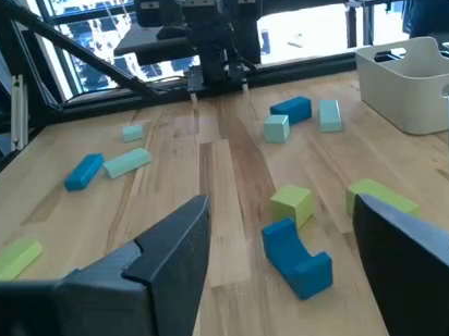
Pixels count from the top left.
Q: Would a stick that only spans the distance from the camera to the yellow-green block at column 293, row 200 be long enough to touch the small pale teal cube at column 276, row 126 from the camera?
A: no
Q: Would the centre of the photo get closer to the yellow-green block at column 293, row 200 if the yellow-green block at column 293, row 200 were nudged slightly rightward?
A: no
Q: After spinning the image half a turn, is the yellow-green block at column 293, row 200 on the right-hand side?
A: no
